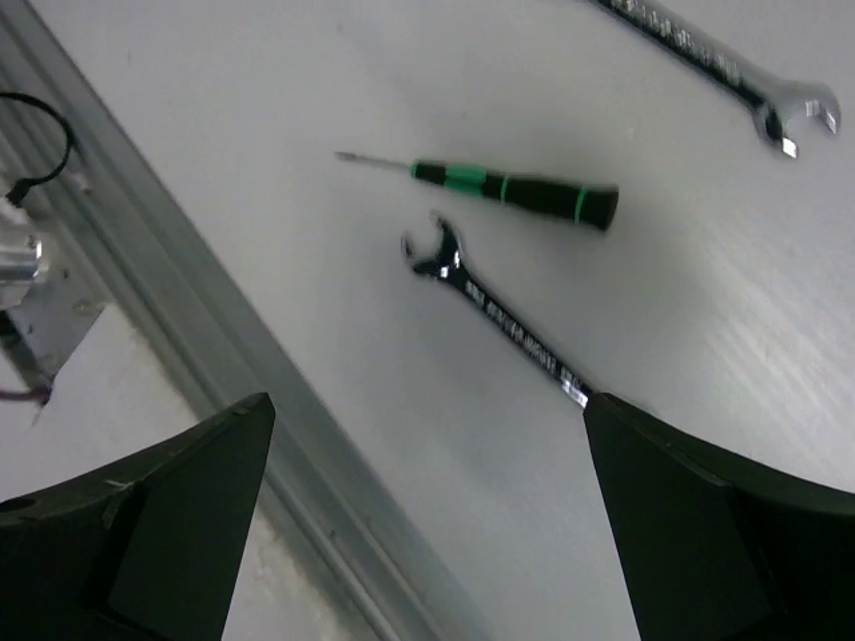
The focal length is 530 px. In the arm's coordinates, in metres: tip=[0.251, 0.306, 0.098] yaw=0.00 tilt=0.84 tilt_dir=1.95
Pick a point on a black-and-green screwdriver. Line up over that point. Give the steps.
Black-and-green screwdriver: at (583, 206)
Spot straight below the gripper: (518, 356)
Offset right in the picture ~ 0.030 m
Offset up in the picture ~ 0.067 m
Picture right, in the arm's axes = (cos(yaw), sin(yaw)) = (cos(0.00), sin(0.00)) = (1.000, 0.000)
Picture up, in the arm's axes = (-sin(yaw), cos(yaw)) = (0.000, 1.000)
Move = offset right * picture right + offset up * picture up = 0.030 * (1.000, 0.000) + 0.067 * (0.000, 1.000) = (0.030, 0.067) m
Target = tip + move = (0.251, 0.306) + (0.030, 0.067) = (0.281, 0.373) m
Length of the move = sqrt(0.030**2 + 0.067**2) = 0.073 m
Lined up already (within 0.02 m)? 0.073 >= 0.02, so no
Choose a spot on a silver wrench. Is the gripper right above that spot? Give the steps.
Silver wrench: at (776, 100)
Spot straight below the gripper: (518, 356)
Offset right in the picture ~ 0.102 m
Offset up in the picture ~ 0.106 m
Picture right, in the arm's axes = (cos(yaw), sin(yaw)) = (cos(0.00), sin(0.00)) = (1.000, 0.000)
Picture up, in the arm's axes = (-sin(yaw), cos(yaw)) = (0.000, 1.000)
Move = offset right * picture right + offset up * picture up = 0.102 * (1.000, 0.000) + 0.106 * (0.000, 1.000) = (0.102, 0.106) m
Target = tip + move = (0.251, 0.306) + (0.102, 0.106) = (0.353, 0.412) m
Length of the move = sqrt(0.102**2 + 0.106**2) = 0.147 m
Lined up (within 0.02 m)? 0.147 >= 0.02, so no
